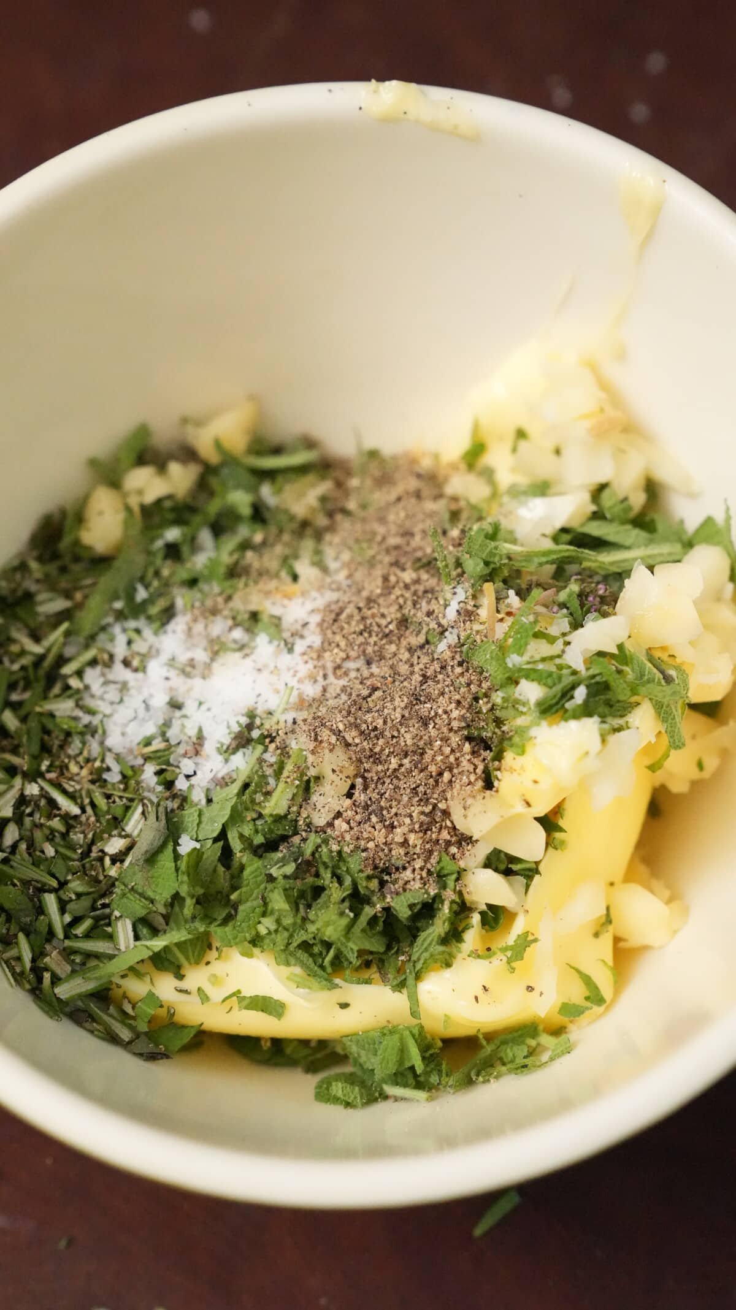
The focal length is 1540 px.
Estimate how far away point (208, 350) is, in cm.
25.2
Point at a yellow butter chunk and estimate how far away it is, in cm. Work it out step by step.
Location: (468, 976)
Edge pixels: (118, 996), (621, 878)
Size in pixels = sqrt((621 - 118)**2 + (996 - 878)**2) = 517 px
True size ~ 7.4 cm
Distance from the camera = focal length * true size / size in pixels = 1540 * 7.4 / 517 = 22.0 cm
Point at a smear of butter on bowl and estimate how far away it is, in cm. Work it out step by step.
Location: (641, 230)
Edge pixels: (611, 358), (647, 173)
Size in pixels = sqrt((647 - 611)**2 + (358 - 173)**2) = 188 px
True size ~ 2.7 cm
Distance from the camera = focal length * true size / size in pixels = 1540 * 2.7 / 188 = 22.1 cm
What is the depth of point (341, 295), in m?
0.249
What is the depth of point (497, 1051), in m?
0.220
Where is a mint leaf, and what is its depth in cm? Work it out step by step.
Location: (114, 579)
Edge pixels: (83, 637), (141, 528)
Size in pixels = sqrt((141 - 83)**2 + (637 - 528)**2) = 123 px
True size ~ 2.0 cm
Distance from the camera = focal length * true size / size in pixels = 1540 * 2.0 / 123 = 25.0 cm
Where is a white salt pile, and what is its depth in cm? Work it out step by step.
Location: (202, 685)
Edge pixels: (92, 730), (317, 633)
Size in pixels = sqrt((317 - 92)**2 + (730 - 633)**2) = 245 px
True size ~ 3.8 cm
Distance from the camera = focal length * true size / size in pixels = 1540 * 3.8 / 245 = 23.9 cm
